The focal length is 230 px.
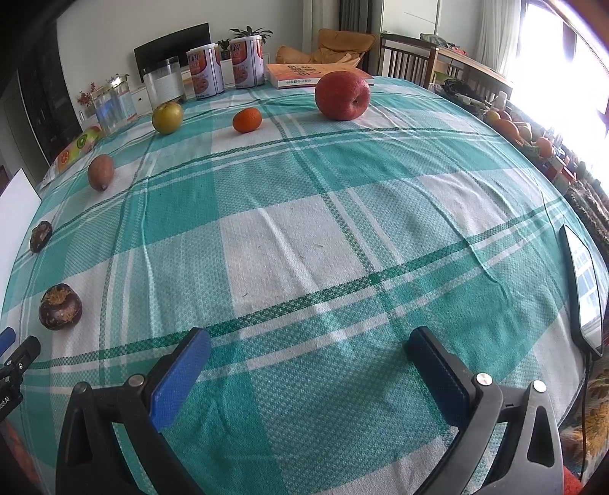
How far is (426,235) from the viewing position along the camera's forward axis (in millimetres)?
146

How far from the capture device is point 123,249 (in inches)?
5.54

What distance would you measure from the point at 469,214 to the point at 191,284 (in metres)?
0.21

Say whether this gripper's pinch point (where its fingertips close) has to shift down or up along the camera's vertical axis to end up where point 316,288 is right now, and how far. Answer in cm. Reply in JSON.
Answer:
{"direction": "up", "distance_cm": 2.3}

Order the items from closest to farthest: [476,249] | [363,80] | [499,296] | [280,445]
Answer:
[280,445] < [499,296] < [476,249] < [363,80]

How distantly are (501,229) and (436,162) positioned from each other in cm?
9.9

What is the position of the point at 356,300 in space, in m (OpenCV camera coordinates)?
(0.025, 0.020, 0.121)

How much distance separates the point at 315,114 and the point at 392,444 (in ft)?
1.08

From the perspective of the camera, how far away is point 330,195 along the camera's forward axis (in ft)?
0.55

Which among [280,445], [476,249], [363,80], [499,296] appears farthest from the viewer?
[363,80]

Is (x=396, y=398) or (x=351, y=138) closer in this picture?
(x=396, y=398)

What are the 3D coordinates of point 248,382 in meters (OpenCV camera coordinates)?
(-0.028, 0.056, 0.097)

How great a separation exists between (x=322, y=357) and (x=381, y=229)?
3.62 inches

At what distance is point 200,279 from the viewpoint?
0.13 m

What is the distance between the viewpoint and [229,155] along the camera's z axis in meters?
0.20

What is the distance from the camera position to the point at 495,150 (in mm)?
249

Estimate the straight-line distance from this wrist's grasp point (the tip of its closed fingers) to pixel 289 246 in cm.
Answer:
4.9

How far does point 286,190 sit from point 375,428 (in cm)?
16.3

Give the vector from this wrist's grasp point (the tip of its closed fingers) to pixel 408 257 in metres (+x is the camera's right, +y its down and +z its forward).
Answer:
(0.061, -0.039, 0.007)

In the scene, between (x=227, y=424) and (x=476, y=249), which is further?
(x=476, y=249)

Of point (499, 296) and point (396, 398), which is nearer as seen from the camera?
point (396, 398)

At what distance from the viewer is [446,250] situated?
0.458 feet

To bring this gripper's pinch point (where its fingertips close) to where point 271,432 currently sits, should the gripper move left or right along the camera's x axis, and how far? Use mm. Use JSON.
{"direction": "left", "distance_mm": 17}

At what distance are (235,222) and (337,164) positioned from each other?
103 millimetres

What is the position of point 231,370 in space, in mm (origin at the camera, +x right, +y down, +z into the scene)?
(-37, 52, 100)

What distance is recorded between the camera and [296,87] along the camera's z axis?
0.35m

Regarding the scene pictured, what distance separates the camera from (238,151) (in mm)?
208
